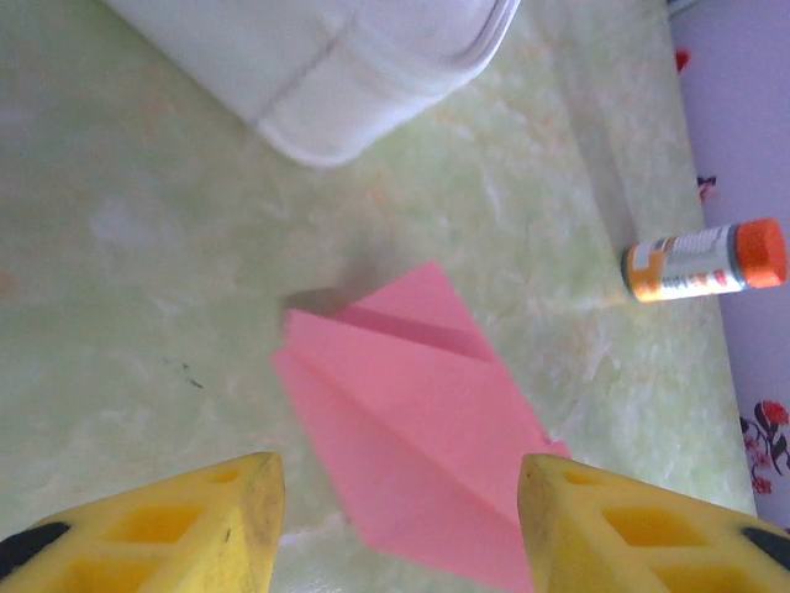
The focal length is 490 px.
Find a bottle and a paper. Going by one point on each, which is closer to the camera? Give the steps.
Bottle: pixel (731, 258), depth ≈ 36.6 cm
Paper: pixel (421, 425), depth ≈ 21.6 cm
Comparison: 21.6 < 36.6
Closer to the camera: paper
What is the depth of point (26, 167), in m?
0.17
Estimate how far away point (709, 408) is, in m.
0.52
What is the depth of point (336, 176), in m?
0.25
